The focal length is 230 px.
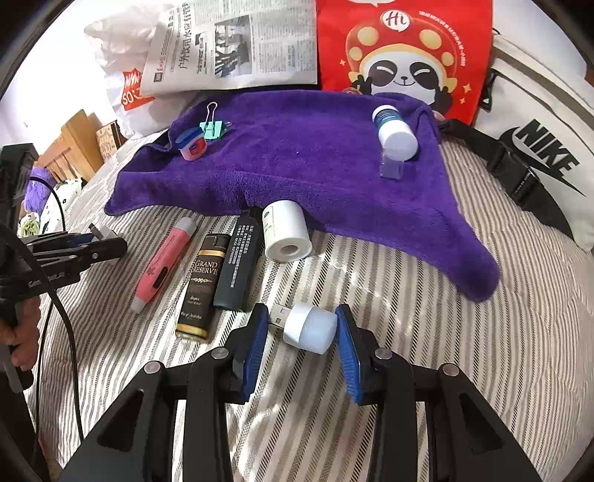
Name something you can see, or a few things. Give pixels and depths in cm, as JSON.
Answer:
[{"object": "pink highlighter pen", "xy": [165, 261], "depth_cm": 15.2}, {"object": "metal plug", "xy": [306, 326], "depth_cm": 10.3}, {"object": "black lighter", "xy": [239, 259], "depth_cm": 14.6}]

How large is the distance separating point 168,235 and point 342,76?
0.285 metres

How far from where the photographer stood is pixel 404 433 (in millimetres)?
41

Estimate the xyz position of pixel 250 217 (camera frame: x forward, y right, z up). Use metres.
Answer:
(0.165, -0.037, 0.026)

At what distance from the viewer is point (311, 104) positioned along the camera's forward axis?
0.862 feet

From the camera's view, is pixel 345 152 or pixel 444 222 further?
pixel 345 152

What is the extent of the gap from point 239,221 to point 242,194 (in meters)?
0.020

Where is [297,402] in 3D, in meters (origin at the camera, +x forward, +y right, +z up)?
(0.104, -0.002, -0.080)

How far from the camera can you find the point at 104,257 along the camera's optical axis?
0.146 metres

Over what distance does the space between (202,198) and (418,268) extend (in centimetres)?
17.2

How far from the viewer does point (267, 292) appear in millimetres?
143

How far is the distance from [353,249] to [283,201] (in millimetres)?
57

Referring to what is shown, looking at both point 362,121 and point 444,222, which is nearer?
point 444,222

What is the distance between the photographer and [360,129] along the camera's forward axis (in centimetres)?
24.0

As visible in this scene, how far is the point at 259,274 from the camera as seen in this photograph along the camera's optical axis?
15.1 cm

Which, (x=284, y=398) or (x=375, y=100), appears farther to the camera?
(x=375, y=100)

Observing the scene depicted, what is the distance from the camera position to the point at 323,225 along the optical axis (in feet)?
0.518

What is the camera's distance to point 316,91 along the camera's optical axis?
254 millimetres
